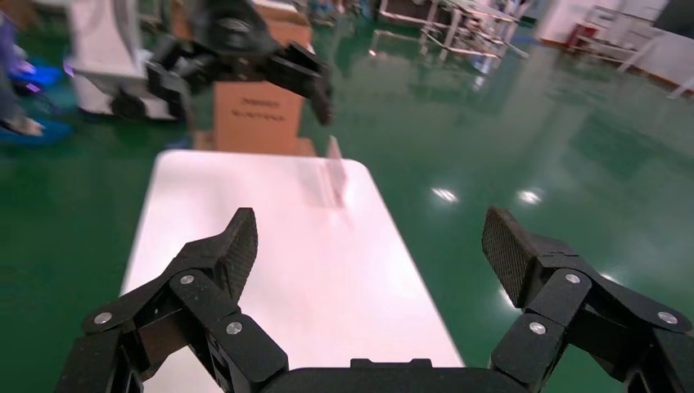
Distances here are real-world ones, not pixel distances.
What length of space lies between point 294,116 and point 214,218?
3.154 feet

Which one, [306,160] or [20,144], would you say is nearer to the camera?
[306,160]

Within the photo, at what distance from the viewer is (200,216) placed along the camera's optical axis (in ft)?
2.57

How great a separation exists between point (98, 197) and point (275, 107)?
0.81m

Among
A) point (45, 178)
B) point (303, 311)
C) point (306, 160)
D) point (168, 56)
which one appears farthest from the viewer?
point (45, 178)

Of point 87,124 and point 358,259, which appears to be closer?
point 358,259

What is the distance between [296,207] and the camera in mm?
861

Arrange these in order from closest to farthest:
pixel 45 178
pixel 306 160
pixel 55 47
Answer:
pixel 306 160 < pixel 45 178 < pixel 55 47

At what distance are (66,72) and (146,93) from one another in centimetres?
79.3

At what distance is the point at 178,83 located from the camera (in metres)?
0.26

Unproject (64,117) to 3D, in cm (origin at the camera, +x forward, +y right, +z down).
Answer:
(181.1, -146.1, -42.5)

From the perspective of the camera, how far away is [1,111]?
145.0 centimetres

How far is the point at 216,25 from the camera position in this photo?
308 mm

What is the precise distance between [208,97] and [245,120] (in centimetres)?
88.1

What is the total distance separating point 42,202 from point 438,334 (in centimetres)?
155.3

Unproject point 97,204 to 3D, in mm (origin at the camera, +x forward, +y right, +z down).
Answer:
(1411, -1003, 15)

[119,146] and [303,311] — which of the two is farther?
[119,146]

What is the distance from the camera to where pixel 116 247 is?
4.192 feet

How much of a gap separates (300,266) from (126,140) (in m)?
1.50

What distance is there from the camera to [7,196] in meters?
1.37

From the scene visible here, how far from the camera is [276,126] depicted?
1.66 m

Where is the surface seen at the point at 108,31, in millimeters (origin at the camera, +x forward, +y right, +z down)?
(1675, -1142, -801)

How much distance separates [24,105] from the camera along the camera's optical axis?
183.7cm
